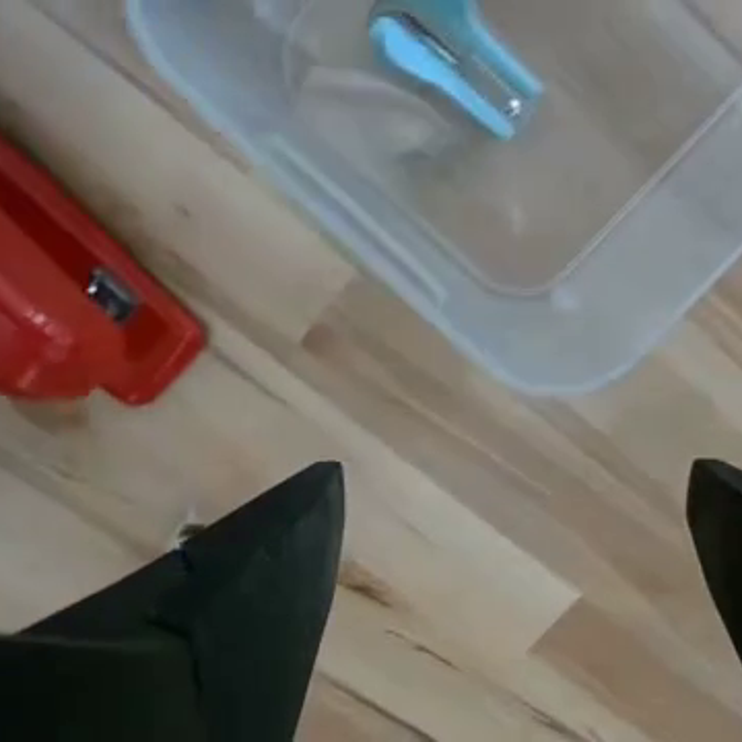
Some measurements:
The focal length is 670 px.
From where this photo was taken, how far away is the blue stapler remover at (435, 42)? 194 mm.
Should the gripper go up or down in the onboard camera view so it's aimed squarely at the blue stapler remover at (435, 42)? Up.
Should the TCP slide left or right to align with the blue stapler remover at (435, 42)? Left.
